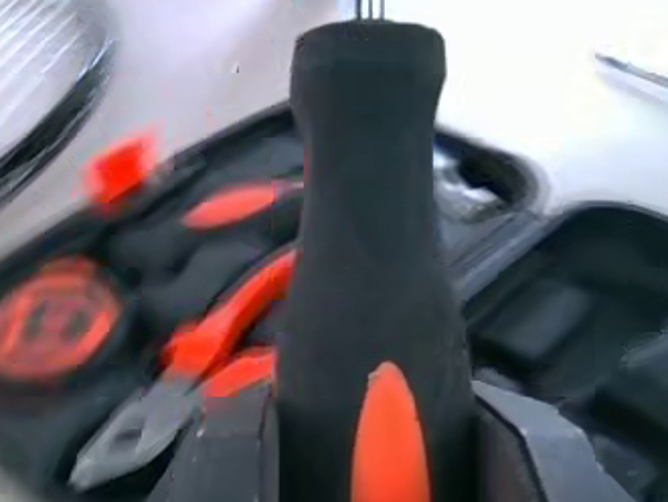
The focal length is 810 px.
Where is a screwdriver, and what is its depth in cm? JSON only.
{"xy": [373, 365], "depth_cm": 8.5}
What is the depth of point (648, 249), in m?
0.291
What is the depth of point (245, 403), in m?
0.089
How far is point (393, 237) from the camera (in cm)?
8.9
